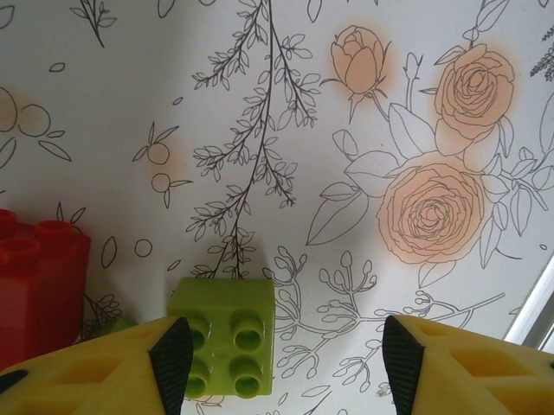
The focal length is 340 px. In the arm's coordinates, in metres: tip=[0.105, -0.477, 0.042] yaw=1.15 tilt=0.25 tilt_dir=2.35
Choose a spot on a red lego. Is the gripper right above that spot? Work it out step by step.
Red lego: at (39, 285)
Going straight down, the gripper lands at: (281, 306)
Error right in the picture ≈ -0.062 m
Error up in the picture ≈ 0.017 m
Picture right, in the arm's axes = (cos(yaw), sin(yaw)) = (cos(1.15), sin(1.15)) = (0.408, 0.913)
Picture up, in the arm's axes = (-sin(yaw), cos(yaw)) = (-0.913, 0.408)
Move = error right × picture right + error up × picture up = -0.062 × (0.408, 0.913) + 0.017 × (-0.913, 0.408) = (-0.041, -0.050) m
Goal = tip + move = (0.105, -0.477) + (-0.041, -0.050) = (0.064, -0.527) m
Length of the move = √((-0.041)² + (-0.050)²) = 0.065 m
Lined up (within 0.02 m)? 0.065 ≥ 0.02, so no
